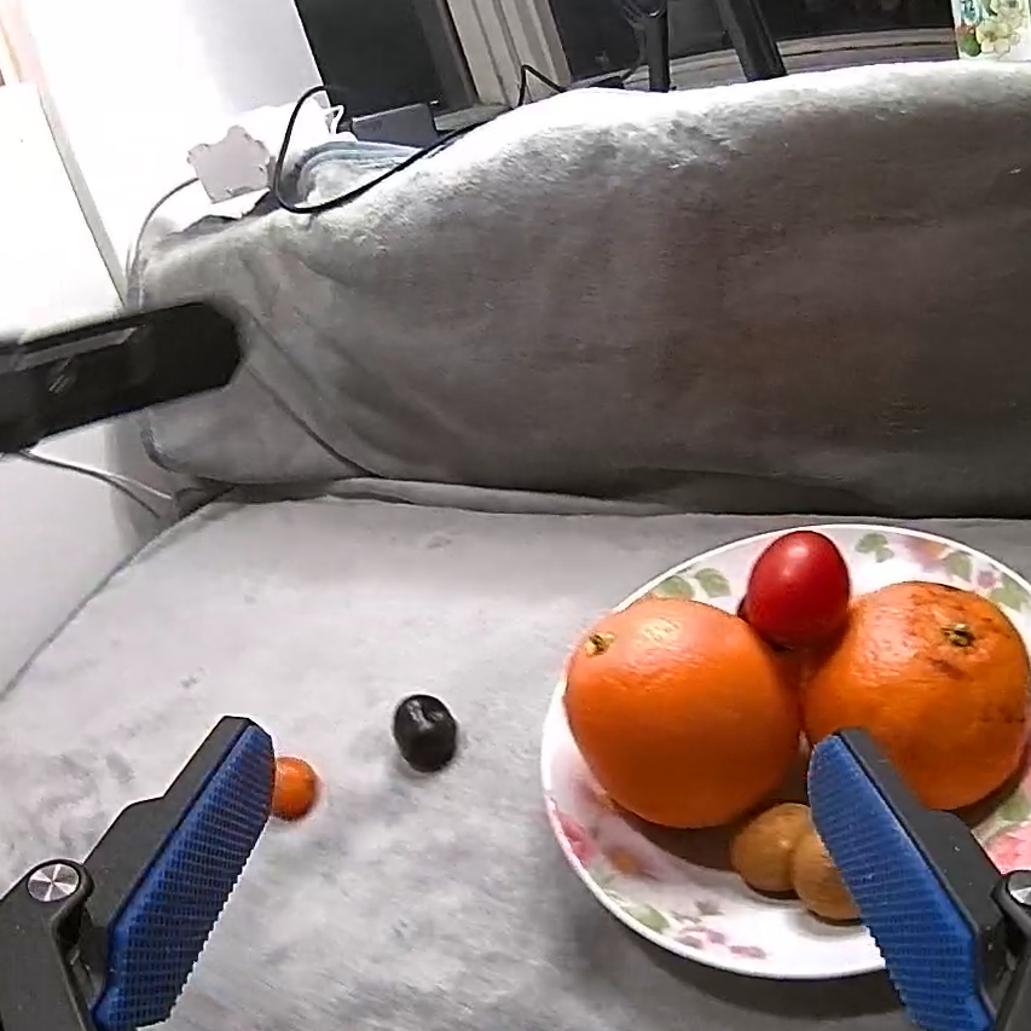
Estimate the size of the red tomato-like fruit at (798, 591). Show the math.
Actual size ~ 3.4 cm
Edges: (784, 646), (815, 532)
Size in pixels = sqrt((815 - 784)**2 + (646 - 532)**2) = 118 px
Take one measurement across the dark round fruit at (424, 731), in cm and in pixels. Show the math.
Actual size ~ 3.0 cm
Edges: (424, 695), (424, 771)
Size in pixels = 771 - 695 = 76 px
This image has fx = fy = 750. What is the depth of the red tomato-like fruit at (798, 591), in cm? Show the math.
Distance = focal length * actual size / size in pixels = 750 * 3.4 / 118 = 21.6 cm
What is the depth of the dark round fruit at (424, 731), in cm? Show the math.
Distance = focal length * actual size / size in pixels = 750 * 3.0 / 76 = 29.6 cm
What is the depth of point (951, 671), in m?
0.175
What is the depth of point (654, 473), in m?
0.379
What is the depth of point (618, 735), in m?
0.193
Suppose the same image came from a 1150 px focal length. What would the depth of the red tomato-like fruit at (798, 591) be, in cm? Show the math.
Distance = focal length * actual size / size in pixels = 1150 * 3.4 / 118 = 33.1 cm
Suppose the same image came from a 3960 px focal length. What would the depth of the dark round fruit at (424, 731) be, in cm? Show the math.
Distance = focal length * actual size / size in pixels = 3960 * 3.0 / 76 = 156.3 cm
